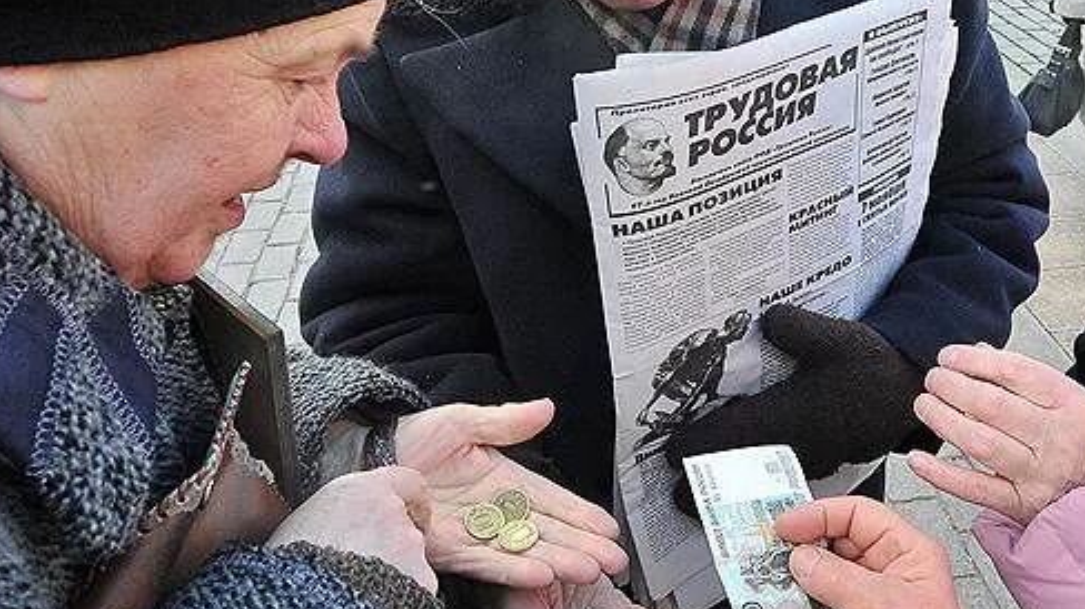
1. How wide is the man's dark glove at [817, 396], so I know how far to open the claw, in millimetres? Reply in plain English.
The man's dark glove at [817, 396] has a width of 107 mm.
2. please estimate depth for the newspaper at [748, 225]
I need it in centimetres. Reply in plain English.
The depth of the newspaper at [748, 225] is 76.0 cm.
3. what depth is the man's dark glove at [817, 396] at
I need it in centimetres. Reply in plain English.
The man's dark glove at [817, 396] sits 81.0 cm from the camera.
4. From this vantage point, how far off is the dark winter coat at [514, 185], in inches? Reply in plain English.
The distance between the lens and the dark winter coat at [514, 185] is 30.4 in.
